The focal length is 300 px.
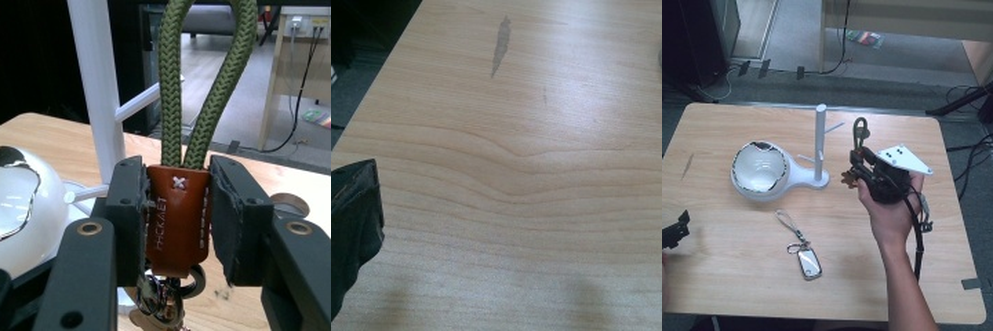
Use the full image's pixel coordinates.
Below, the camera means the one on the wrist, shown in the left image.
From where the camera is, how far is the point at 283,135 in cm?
171.8

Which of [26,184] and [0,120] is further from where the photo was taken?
[0,120]

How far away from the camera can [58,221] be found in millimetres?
282

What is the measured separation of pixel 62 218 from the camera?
29.0cm

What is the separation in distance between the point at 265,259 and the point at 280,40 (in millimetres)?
1344

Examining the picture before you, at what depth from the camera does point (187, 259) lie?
9.4 cm

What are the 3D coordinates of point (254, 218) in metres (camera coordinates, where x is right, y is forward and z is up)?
(0.022, 0.074, -0.013)

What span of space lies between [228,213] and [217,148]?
160.2cm

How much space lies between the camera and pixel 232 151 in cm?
162.4

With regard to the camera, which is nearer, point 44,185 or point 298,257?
point 298,257

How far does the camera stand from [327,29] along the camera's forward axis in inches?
45.42

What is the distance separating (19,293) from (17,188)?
30.3 centimetres

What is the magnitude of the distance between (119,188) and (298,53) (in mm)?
1362

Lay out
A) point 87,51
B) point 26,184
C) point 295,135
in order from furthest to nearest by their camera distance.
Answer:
point 295,135 > point 26,184 > point 87,51

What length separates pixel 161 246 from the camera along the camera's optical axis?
0.308 ft

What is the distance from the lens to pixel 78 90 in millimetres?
1597

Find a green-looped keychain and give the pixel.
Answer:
(177, 213)

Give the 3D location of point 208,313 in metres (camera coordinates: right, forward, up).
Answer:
(0.039, 0.275, -0.135)
